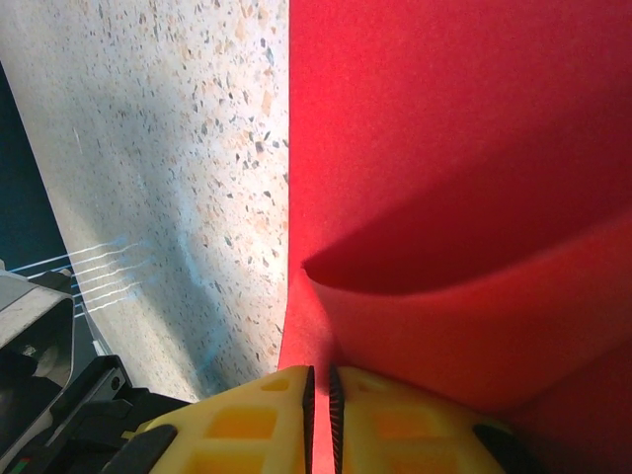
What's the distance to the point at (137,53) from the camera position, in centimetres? 13.5 centimeters
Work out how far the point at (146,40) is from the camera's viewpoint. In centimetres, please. 12.6 centimeters
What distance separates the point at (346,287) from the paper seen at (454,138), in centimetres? 3.7 centimeters
